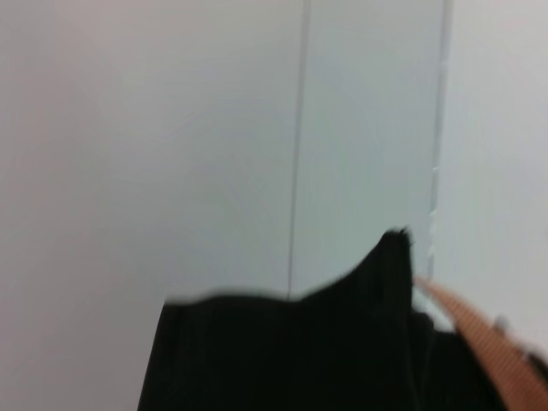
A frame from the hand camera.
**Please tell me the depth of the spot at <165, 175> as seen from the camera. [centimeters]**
I'd estimate 54.5 cm.

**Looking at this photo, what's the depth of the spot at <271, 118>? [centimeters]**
60.8 cm.

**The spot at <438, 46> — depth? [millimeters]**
I'd say 701 mm.

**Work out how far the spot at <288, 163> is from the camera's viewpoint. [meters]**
Around 0.617 m.

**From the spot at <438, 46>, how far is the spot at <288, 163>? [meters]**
Just about 0.274 m.

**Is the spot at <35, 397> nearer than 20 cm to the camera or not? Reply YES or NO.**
NO

